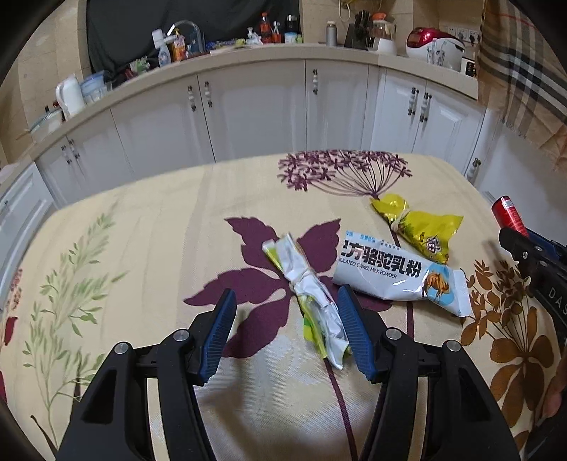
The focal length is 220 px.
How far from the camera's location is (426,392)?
85 mm

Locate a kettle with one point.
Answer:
(69, 93)

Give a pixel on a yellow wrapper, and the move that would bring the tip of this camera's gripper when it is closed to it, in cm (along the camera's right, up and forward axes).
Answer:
(418, 223), offset (10.3, 4.6, 1.6)

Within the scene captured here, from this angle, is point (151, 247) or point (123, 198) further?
point (123, 198)

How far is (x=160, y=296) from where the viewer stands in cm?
13.7

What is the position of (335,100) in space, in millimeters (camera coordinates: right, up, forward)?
(218, 616, 813)

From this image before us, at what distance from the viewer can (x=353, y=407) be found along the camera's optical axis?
0.087 metres

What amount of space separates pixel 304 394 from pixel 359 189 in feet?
0.608

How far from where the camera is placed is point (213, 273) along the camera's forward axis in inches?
5.92

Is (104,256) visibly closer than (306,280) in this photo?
No

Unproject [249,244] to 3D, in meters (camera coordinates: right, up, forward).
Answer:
(-0.029, -0.005, 0.167)

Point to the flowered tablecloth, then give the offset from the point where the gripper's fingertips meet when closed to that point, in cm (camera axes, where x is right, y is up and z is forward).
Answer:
(142, 249), offset (-13.3, 2.5, 3.8)

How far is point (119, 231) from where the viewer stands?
0.187m

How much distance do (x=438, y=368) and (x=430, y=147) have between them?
800mm

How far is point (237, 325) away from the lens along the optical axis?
12.4 cm

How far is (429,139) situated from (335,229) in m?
0.711

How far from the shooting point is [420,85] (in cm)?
52.0

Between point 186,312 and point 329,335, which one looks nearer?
point 329,335

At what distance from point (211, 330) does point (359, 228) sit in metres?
0.138

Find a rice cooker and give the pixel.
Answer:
(439,44)

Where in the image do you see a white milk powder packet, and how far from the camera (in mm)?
(397,276), 123 mm

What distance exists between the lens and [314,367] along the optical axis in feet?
0.345
